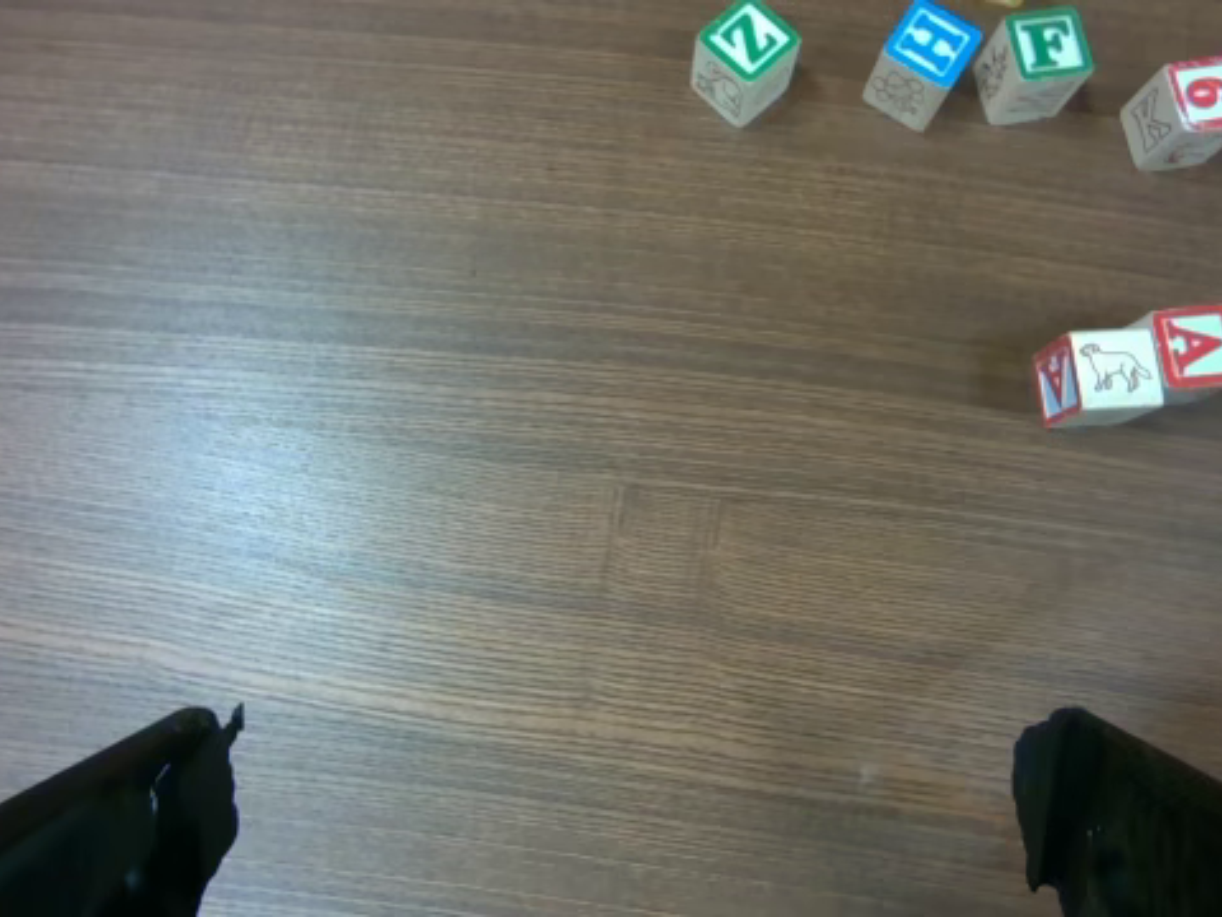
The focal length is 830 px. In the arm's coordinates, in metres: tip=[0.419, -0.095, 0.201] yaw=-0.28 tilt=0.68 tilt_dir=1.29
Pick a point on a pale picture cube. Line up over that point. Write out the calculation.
Pale picture cube: pixel (925, 59)
Going straight down, the gripper lands at: (635, 681)
Error right in the picture: about 0.109 m
Error up in the picture: about 0.235 m
Picture right, in the arm's axes = (cos(yaw), sin(yaw)) = (cos(-0.28), sin(-0.28)) = (0.961, -0.276)
Picture up, in the arm's axes = (-sin(yaw), cos(yaw)) = (0.276, 0.961)
Move = error right * picture right + error up * picture up = 0.109 * (0.961, -0.276) + 0.235 * (0.276, 0.961) = (0.170, 0.196) m
Goal = tip + move = (0.419, -0.095) + (0.170, 0.196) = (0.589, 0.101) m
Length of the move = sqrt(0.170^2 + 0.196^2) = 0.259 m
Lined up to begin with (within 0.02 m)? 0.259 >= 0.02, so no
